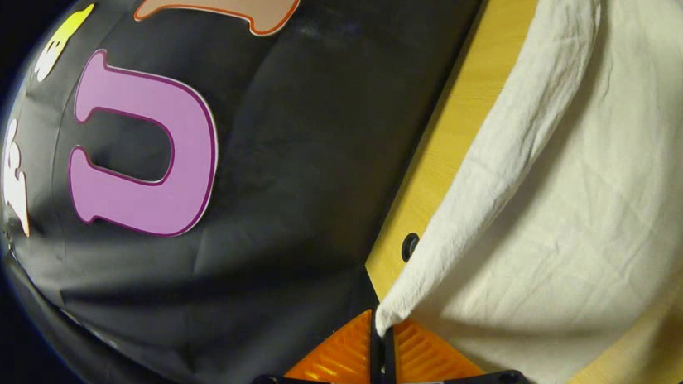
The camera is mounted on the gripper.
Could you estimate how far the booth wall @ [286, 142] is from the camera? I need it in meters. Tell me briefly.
Its depth is about 0.364 m.
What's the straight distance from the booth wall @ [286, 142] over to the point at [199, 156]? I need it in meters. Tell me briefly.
It's about 0.129 m.
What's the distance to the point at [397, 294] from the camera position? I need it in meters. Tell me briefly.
I'd estimate 0.109 m.
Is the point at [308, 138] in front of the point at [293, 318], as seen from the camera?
Yes
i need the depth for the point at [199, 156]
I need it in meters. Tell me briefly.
About 0.330 m from the camera.
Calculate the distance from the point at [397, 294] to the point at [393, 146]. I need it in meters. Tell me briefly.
roughly 0.347 m
